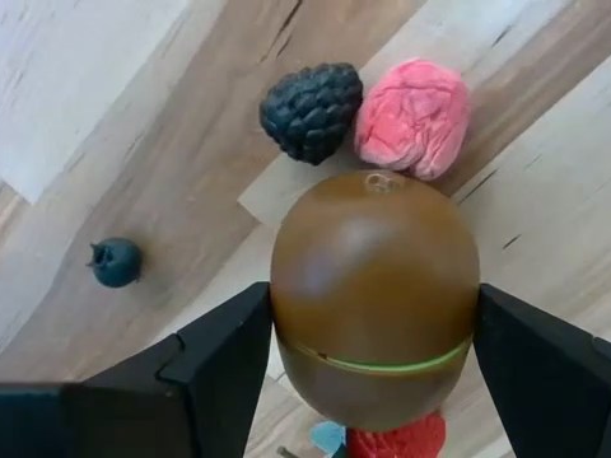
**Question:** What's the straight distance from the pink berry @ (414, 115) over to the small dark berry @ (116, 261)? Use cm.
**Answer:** 9.7

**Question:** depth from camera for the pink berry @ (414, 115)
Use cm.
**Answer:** 10.1

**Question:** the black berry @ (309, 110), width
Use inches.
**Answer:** 1.1

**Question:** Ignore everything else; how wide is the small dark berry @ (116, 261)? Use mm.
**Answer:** 15

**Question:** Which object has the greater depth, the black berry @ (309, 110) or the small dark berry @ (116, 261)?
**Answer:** small dark berry

